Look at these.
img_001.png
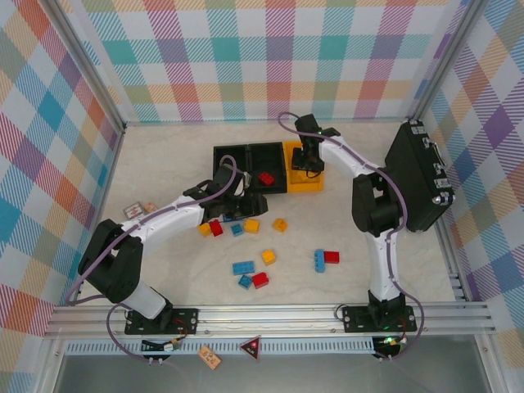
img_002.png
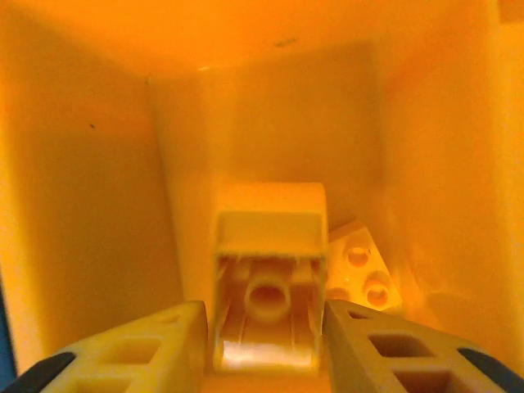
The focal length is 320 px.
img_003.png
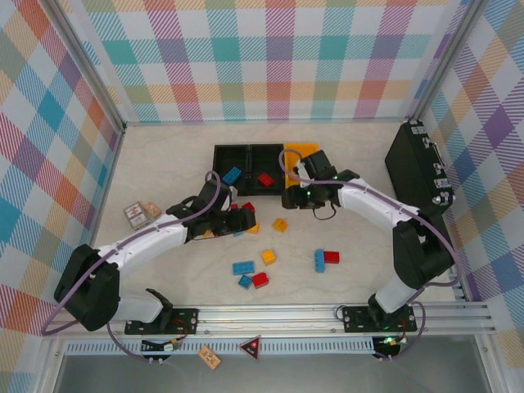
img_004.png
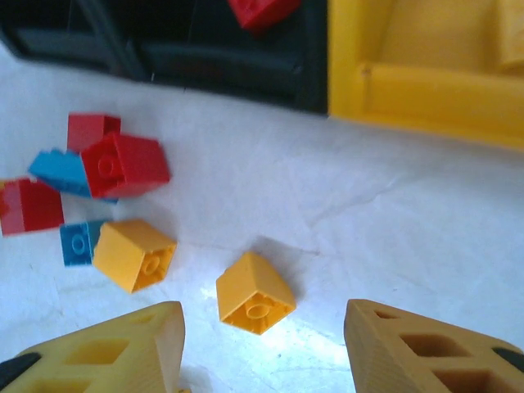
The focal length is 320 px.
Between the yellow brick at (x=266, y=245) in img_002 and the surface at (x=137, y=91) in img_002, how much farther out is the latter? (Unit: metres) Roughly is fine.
The range offset of the surface at (x=137, y=91) in img_002 beyond the yellow brick at (x=266, y=245) in img_002 is 0.05 metres.
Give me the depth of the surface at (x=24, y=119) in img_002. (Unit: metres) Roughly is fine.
The surface at (x=24, y=119) in img_002 has a depth from the camera of 0.08 metres.
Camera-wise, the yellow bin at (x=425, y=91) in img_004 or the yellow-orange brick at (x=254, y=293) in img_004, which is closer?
Of the yellow-orange brick at (x=254, y=293) in img_004 and the yellow bin at (x=425, y=91) in img_004, the one nearer the lens is the yellow bin.
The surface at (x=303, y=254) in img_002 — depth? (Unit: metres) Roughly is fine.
The z-distance from the camera to the surface at (x=303, y=254) in img_002 is 0.08 metres.
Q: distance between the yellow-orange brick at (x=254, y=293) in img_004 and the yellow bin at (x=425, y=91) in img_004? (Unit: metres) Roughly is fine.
Measured in 3D, the distance from the yellow-orange brick at (x=254, y=293) in img_004 to the yellow bin at (x=425, y=91) in img_004 is 0.12 metres.
